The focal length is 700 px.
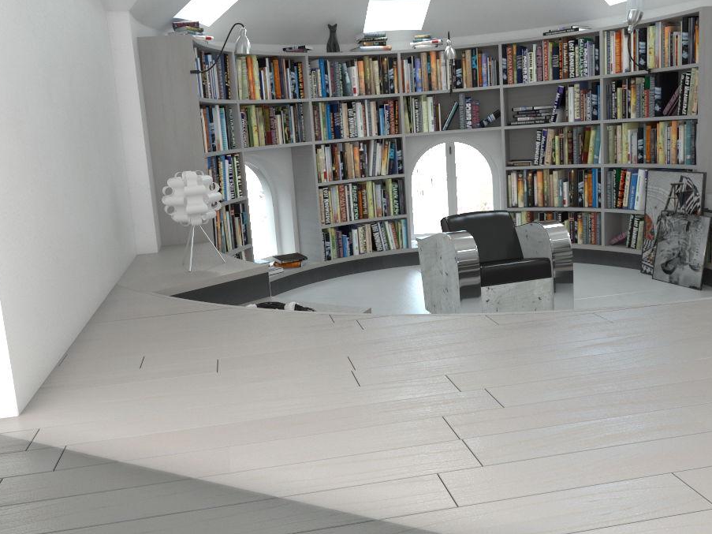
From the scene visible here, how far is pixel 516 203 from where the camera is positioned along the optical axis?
21.9 ft

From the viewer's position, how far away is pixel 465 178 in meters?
32.5

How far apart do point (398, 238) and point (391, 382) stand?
500cm

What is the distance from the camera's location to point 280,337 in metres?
2.42

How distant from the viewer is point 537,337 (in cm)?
223

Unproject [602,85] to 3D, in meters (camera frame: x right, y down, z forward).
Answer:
(2.11, -1.55, 5.99)

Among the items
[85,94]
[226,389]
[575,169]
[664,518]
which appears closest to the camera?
[664,518]

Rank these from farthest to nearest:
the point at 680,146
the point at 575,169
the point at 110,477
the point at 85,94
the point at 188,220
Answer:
the point at 575,169 > the point at 680,146 > the point at 188,220 > the point at 85,94 > the point at 110,477

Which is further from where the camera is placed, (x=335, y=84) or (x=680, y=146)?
(x=335, y=84)

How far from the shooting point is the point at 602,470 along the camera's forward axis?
1.40 metres

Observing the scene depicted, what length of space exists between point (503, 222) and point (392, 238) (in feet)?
6.26

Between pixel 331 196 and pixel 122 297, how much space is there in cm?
348

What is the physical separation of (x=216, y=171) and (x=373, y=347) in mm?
3267

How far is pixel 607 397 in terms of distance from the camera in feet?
5.70

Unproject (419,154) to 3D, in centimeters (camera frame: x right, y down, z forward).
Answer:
(65, -115, 715)

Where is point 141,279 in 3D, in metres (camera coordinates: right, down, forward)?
(-1.11, 0.07, 3.60)

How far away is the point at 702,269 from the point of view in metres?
5.23

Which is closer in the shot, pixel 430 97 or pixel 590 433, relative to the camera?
pixel 590 433

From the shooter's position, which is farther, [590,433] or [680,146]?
[680,146]

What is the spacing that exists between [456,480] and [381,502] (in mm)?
166

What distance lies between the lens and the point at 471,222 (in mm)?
5013

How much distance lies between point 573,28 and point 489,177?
27.1m

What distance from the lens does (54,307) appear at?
234 centimetres
